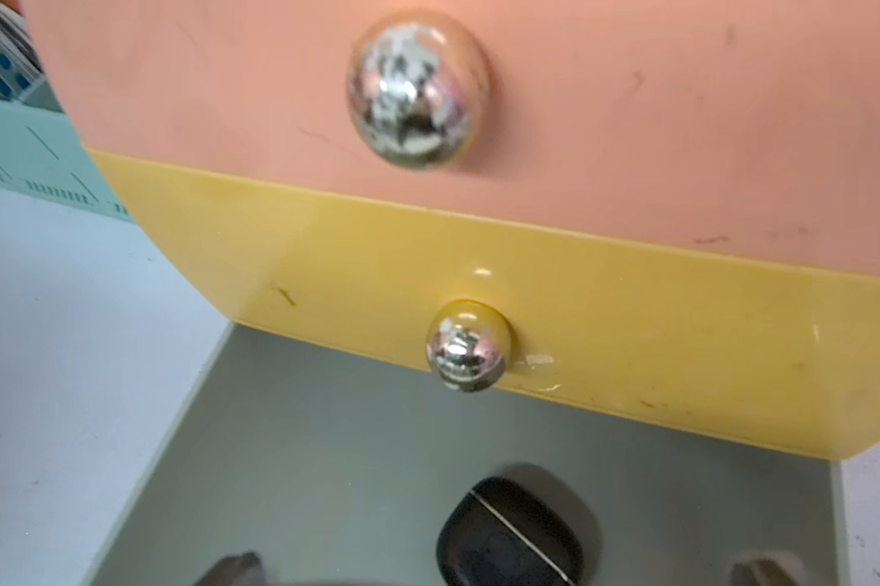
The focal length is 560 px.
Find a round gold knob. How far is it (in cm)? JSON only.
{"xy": [415, 73], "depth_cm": 8.4}
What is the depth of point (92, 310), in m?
0.343
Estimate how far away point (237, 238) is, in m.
0.158
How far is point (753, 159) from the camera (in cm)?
9.3
